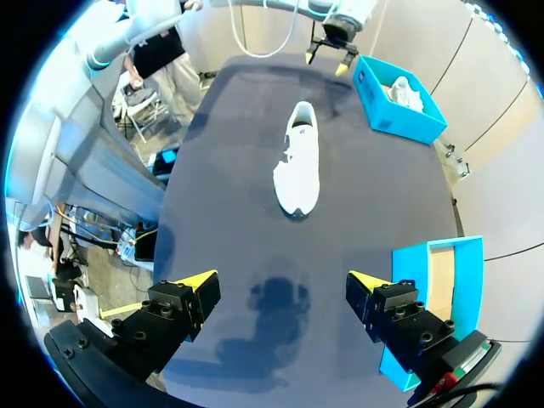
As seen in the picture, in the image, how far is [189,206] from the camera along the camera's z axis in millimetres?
439

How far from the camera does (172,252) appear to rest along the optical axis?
1.310 feet

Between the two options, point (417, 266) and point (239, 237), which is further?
point (239, 237)

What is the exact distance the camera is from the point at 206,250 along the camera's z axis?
0.40m

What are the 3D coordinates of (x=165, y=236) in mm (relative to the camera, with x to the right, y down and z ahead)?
(-326, 76, 411)

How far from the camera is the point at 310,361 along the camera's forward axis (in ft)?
1.05

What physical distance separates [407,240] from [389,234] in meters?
0.07

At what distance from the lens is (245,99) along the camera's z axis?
0.56 metres

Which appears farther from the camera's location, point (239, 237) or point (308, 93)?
point (308, 93)

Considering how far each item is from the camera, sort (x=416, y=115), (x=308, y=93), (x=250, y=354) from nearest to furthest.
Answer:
1. (x=250, y=354)
2. (x=416, y=115)
3. (x=308, y=93)

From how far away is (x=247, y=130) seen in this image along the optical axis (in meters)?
0.51

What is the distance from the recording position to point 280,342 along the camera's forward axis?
0.34m

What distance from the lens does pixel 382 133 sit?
1.714 feet

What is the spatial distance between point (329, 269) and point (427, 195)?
424mm

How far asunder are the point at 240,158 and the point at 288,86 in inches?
15.33

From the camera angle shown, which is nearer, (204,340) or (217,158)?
(204,340)

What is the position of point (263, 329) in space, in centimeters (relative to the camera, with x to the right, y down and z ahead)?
(-4.9, 28.2, 34.9)

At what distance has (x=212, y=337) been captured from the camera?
1.103 feet

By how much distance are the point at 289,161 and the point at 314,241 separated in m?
0.20

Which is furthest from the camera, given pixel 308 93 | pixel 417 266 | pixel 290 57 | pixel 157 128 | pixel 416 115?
pixel 157 128

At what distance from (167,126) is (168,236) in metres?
1.79

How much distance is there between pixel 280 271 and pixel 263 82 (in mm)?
698

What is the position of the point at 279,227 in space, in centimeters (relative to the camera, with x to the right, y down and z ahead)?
(-1.1, 4.4, 42.4)
